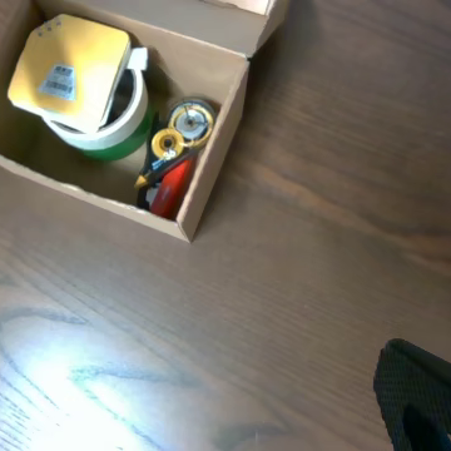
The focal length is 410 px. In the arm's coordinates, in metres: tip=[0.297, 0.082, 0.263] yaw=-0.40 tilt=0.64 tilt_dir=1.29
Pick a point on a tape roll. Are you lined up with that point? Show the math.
Tape roll: at (113, 143)
Where the gripper would land if lowered straight down: (208, 326)
Offset right in the picture: about -0.077 m
Offset up in the picture: about 0.150 m
Picture right, in the arm's axes = (cos(yaw), sin(yaw)) = (cos(-0.40), sin(-0.40)) = (0.921, -0.389)
Picture up, in the arm's axes = (-sin(yaw), cos(yaw)) = (0.389, 0.921)
Move = offset right * picture right + offset up * picture up = -0.077 * (0.921, -0.389) + 0.150 * (0.389, 0.921) = (-0.013, 0.168) m
Target = tip + move = (0.297, 0.082) + (-0.013, 0.168) = (0.284, 0.250) m
Distance to move = sqrt((-0.013)^2 + 0.168^2) = 0.169 m
Lined up (within 0.02 m)? 0.169 >= 0.02, so no
